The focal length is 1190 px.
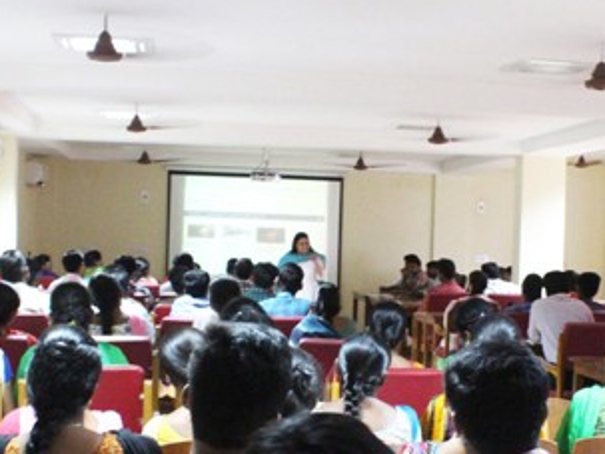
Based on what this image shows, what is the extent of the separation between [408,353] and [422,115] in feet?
9.52

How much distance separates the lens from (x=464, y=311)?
254 inches

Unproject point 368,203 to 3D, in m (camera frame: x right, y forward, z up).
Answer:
(1.01, 18.23, 0.36)

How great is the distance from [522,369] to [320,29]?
16.7 feet

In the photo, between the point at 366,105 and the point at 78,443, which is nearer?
the point at 78,443

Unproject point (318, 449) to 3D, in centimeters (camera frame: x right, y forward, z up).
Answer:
(2, 138, -26)

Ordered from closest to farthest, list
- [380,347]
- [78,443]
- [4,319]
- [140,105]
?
[78,443] → [380,347] → [4,319] → [140,105]

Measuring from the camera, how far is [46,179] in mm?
17795

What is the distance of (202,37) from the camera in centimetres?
763

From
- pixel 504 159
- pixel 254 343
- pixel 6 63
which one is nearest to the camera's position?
pixel 254 343

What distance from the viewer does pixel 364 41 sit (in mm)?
7518

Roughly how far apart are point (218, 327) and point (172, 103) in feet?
28.2

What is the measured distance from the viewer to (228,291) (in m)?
6.82

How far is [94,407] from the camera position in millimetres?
4424

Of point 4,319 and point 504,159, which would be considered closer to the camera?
point 4,319

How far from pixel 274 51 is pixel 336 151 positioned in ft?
24.7

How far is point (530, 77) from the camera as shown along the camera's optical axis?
28.6 feet

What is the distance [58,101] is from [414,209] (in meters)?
8.33

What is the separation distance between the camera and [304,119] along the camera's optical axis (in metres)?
11.8

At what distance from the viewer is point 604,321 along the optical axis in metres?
9.01

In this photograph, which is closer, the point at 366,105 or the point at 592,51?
the point at 592,51

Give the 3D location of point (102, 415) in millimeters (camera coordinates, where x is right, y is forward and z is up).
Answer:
(-628, 3822, -595)

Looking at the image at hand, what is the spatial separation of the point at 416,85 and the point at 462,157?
6.75 metres
